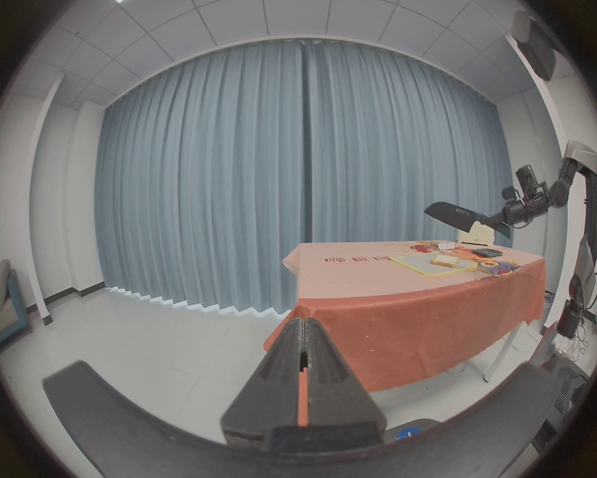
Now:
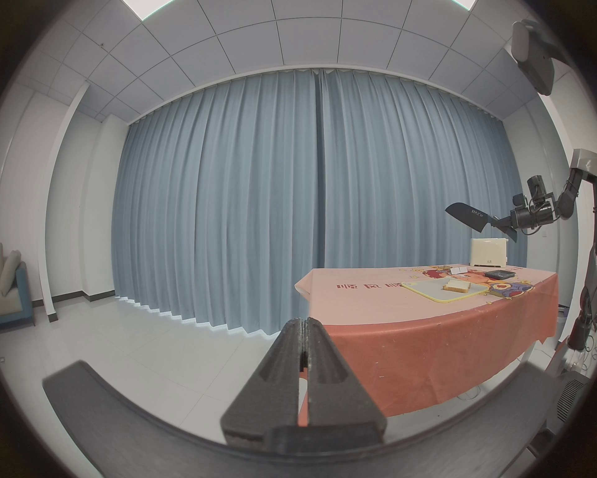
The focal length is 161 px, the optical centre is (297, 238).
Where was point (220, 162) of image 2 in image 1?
[201, 138]
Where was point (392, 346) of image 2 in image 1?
[382, 319]
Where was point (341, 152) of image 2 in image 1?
[329, 126]
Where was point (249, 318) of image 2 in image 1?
[239, 297]
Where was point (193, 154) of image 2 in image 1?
[173, 132]
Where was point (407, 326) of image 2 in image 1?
[397, 299]
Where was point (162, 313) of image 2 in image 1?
[153, 299]
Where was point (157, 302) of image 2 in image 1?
[147, 288]
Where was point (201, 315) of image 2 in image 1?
[192, 297]
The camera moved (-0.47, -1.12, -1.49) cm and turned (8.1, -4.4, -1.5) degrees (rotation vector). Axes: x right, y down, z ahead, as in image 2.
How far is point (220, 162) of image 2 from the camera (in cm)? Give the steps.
In image 1: (201, 138)
Lens distortion: too large to triangulate
Depth by eye ≈ 142.8 cm
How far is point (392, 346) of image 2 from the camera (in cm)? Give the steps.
In image 1: (382, 319)
Lens distortion: too large to triangulate
Depth by eye ≈ 22.3 cm
